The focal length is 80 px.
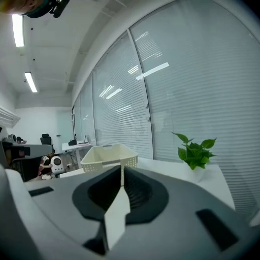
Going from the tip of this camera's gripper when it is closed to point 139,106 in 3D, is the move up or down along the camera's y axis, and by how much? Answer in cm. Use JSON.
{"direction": "up", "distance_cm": 25.9}

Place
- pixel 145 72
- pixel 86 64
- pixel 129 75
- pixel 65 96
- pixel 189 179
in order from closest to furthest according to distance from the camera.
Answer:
1. pixel 189 179
2. pixel 145 72
3. pixel 129 75
4. pixel 86 64
5. pixel 65 96

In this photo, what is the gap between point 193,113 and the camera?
1.339 ft

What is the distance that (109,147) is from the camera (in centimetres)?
61.5

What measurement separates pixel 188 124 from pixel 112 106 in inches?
32.42

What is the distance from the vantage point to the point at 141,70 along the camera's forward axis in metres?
0.596

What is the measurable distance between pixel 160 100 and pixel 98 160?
0.674 meters

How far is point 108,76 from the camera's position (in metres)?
0.958

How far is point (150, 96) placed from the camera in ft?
1.940

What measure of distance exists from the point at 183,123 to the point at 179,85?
0.840 ft

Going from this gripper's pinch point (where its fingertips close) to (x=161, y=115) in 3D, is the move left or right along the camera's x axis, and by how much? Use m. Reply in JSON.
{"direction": "right", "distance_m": 0.250}

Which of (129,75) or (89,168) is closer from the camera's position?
(89,168)

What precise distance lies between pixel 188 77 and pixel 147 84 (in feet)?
1.021

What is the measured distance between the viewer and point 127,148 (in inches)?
19.34

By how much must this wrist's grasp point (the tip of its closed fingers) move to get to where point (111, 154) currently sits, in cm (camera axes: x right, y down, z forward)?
(-14.3, 15.6, 50.8)

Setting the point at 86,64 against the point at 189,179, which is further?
the point at 86,64

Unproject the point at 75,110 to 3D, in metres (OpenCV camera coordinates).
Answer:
(-2.228, -0.809, 2.658)

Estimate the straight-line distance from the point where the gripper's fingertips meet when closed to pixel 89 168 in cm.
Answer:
23.2

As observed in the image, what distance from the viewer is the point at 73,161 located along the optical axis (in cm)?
198.5

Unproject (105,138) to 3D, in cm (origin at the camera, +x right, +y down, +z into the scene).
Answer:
(-37.4, 12.9, 112.4)

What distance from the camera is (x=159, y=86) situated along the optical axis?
529 mm

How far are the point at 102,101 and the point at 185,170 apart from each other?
1248 mm

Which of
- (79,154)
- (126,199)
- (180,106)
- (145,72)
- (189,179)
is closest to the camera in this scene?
(126,199)

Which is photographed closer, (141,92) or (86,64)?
(141,92)

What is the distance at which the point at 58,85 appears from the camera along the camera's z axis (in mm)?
2444

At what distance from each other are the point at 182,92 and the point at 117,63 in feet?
2.934

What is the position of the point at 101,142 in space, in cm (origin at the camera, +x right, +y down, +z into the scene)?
(-46.6, 20.8, 121.2)
